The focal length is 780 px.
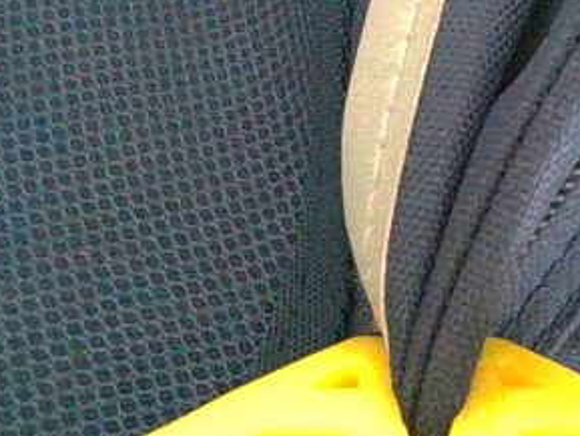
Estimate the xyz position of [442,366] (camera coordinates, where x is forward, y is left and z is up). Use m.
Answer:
(0.075, -0.015, -0.014)

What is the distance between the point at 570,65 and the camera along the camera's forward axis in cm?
7.2

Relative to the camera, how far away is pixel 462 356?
0.243ft

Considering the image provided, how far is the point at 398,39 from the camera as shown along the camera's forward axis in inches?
3.09

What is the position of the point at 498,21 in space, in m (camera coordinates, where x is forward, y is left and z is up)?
(0.076, -0.021, 0.020)

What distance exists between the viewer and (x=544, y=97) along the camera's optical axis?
0.07m

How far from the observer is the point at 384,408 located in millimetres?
75

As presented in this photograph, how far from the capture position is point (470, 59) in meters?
0.08

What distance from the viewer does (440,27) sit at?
0.08 meters

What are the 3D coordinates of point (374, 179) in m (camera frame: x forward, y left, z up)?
(0.079, -0.009, 0.004)

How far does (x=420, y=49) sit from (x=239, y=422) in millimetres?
40

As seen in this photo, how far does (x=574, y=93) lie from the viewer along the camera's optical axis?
71 millimetres

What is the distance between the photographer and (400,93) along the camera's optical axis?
78mm
